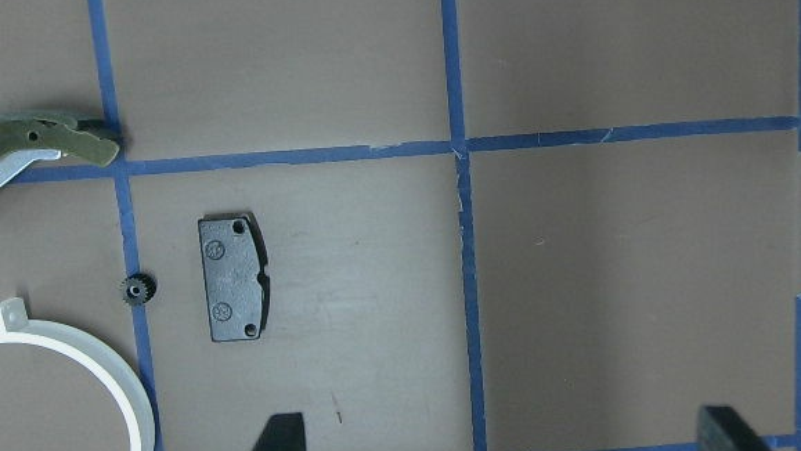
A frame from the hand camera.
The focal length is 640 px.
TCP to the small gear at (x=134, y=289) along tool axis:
29.1 cm.
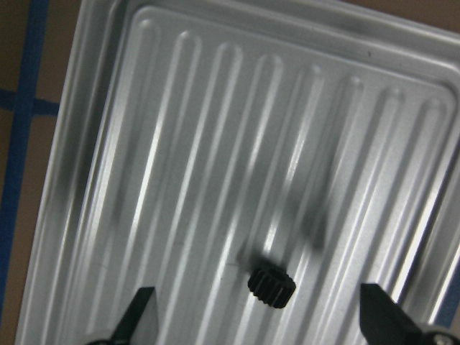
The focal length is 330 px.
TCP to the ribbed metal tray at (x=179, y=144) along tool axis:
1.5 cm.
